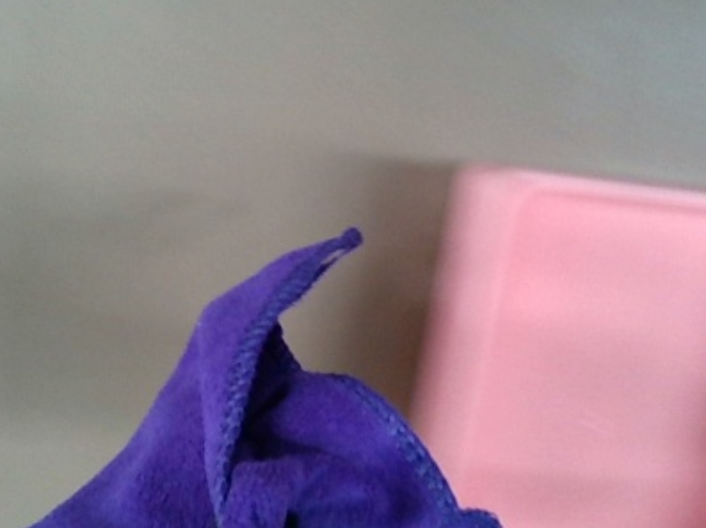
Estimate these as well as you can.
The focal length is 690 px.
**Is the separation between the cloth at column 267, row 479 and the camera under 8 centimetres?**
No

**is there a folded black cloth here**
No

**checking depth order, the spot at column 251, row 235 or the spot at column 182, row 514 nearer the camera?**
The spot at column 182, row 514

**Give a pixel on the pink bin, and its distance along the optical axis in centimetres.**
column 657, row 409, 44.2 centimetres

